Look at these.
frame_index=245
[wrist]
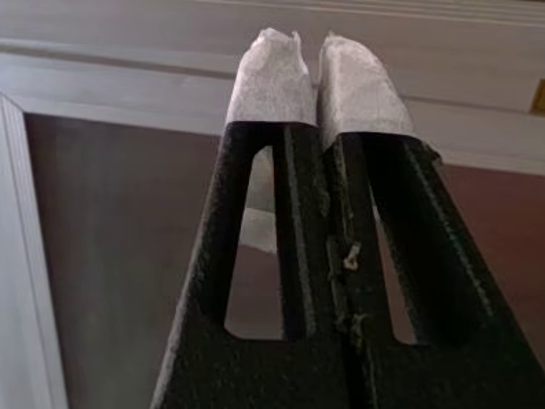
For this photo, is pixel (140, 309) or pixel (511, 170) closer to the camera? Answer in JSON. {"answer": "pixel (511, 170)"}
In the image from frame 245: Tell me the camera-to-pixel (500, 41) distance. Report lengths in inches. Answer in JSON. {"answer_in": 13}
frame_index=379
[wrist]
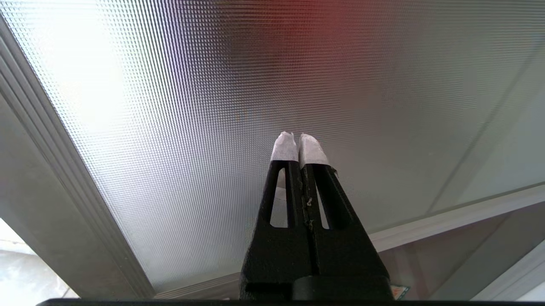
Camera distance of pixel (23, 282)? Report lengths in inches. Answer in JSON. {"answer_in": 44}
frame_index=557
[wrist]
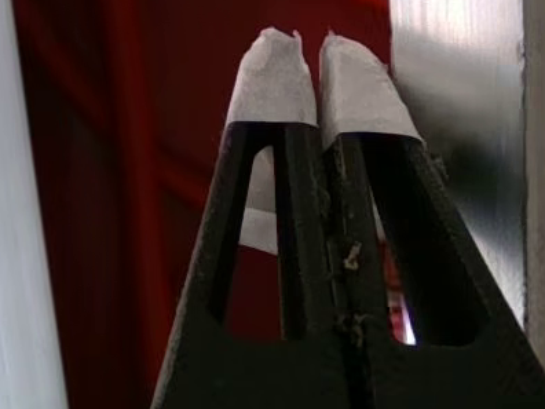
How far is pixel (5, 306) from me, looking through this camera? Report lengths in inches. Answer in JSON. {"answer_in": 14}
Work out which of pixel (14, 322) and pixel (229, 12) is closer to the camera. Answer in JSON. {"answer": "pixel (14, 322)"}
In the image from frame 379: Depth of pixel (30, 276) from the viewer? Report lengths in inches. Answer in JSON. {"answer_in": 44}
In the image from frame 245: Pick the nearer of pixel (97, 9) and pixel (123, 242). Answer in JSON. {"answer": "pixel (97, 9)"}
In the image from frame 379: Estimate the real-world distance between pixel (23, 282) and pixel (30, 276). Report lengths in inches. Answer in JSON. {"answer_in": 1}
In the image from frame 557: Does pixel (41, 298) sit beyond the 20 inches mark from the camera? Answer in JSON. {"answer": false}
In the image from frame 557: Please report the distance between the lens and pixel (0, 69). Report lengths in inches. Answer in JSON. {"answer_in": 13}
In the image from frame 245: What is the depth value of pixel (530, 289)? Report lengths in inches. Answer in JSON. {"answer_in": 17}
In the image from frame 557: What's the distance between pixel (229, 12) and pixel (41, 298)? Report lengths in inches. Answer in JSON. {"answer_in": 8}
